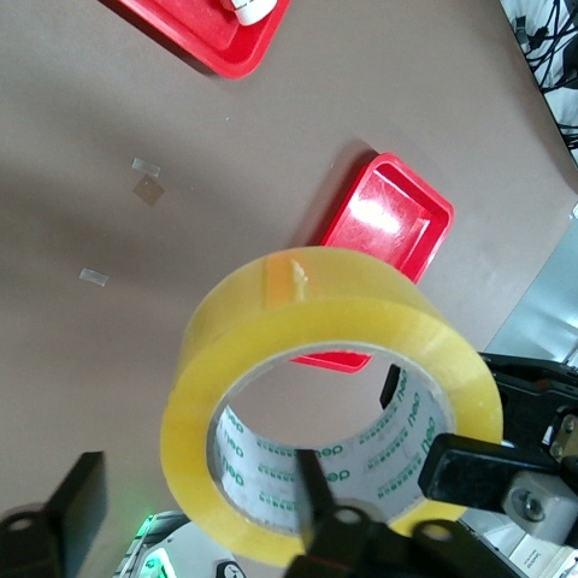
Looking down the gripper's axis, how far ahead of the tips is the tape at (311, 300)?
0.9 centimeters.
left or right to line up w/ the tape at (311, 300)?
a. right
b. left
a. right
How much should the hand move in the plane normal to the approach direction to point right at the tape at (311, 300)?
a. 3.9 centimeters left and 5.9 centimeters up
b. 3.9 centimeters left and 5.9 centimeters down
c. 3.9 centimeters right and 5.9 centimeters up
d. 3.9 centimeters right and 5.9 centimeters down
c. 3.9 centimeters right and 5.9 centimeters up
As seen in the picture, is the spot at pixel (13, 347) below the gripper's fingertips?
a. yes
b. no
b. no
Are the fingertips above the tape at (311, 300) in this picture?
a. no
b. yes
a. no
